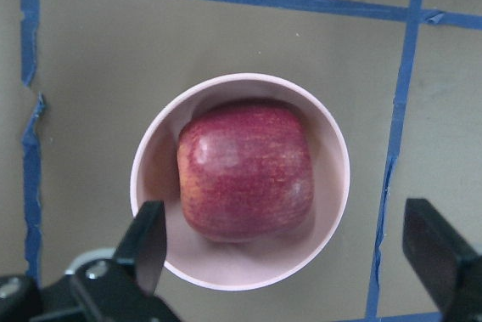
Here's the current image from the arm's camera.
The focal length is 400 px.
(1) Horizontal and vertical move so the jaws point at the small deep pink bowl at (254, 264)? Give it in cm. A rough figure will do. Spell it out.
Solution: one centimetre to the left, six centimetres down
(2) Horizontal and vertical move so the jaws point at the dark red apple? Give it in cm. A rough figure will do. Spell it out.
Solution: two centimetres to the left, one centimetre up
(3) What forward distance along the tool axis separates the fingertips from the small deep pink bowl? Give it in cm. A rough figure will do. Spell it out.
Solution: seven centimetres
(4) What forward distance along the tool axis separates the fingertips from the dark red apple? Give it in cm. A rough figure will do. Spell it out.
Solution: four centimetres
